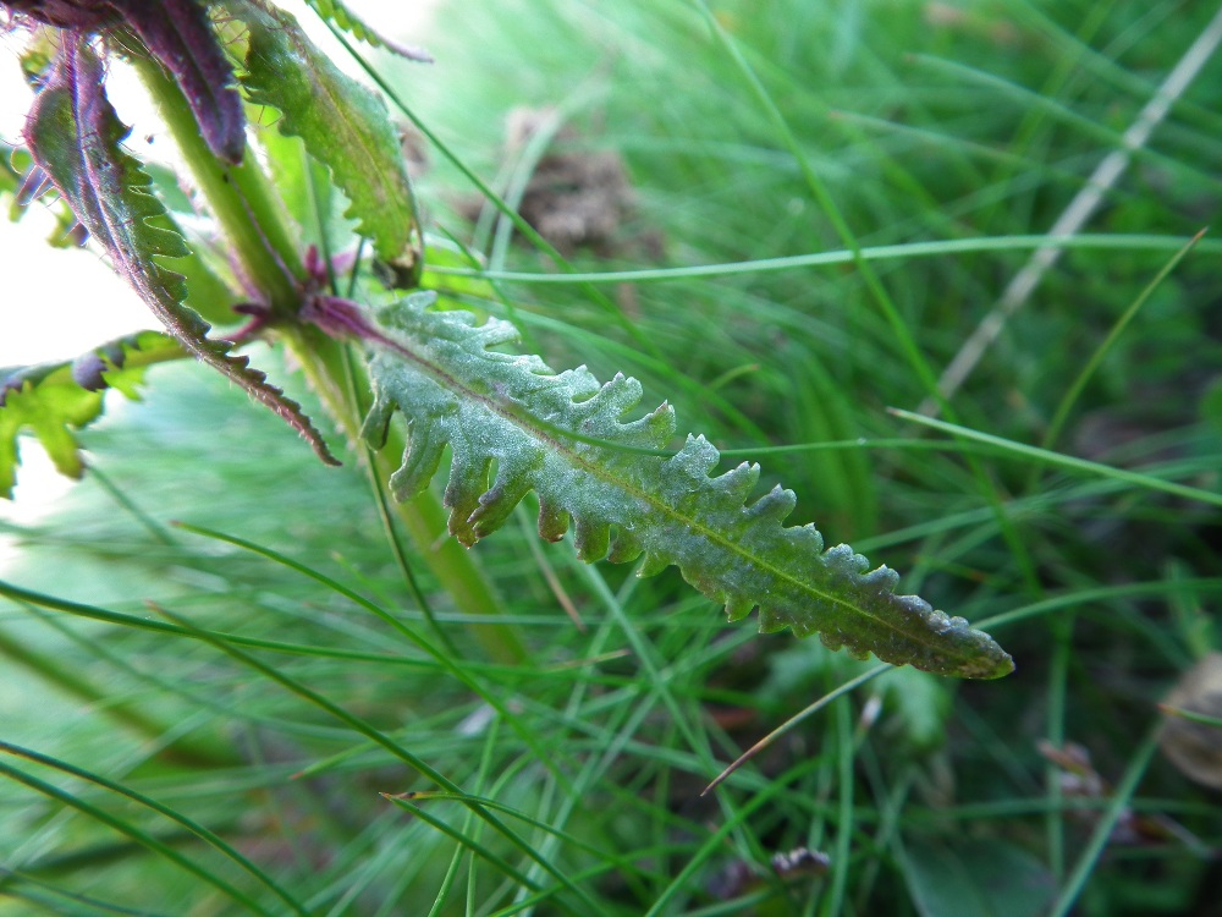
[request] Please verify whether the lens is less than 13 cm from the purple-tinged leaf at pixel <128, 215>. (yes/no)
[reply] Yes.
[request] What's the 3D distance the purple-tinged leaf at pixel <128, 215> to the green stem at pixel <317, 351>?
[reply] 1.9 cm.
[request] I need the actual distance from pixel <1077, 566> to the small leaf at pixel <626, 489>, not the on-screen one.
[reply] 7.7 cm.
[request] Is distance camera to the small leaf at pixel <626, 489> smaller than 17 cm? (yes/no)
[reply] Yes.
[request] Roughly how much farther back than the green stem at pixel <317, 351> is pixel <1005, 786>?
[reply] 2.8 cm.
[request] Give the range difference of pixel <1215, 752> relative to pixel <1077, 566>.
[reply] -2.8 cm.
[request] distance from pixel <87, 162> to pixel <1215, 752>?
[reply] 10.2 cm.
